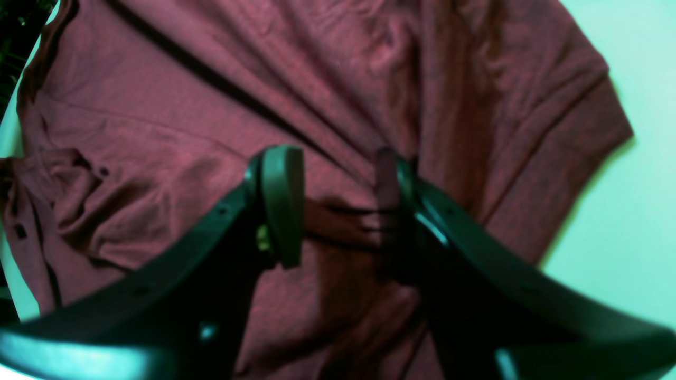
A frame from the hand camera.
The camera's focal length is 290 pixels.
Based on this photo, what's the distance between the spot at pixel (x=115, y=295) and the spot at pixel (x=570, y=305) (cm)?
Approximately 8.2 centimetres
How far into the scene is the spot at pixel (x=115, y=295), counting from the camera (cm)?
Approximately 5.3 centimetres
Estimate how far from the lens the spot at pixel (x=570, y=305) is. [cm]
Approximately 5.0 centimetres
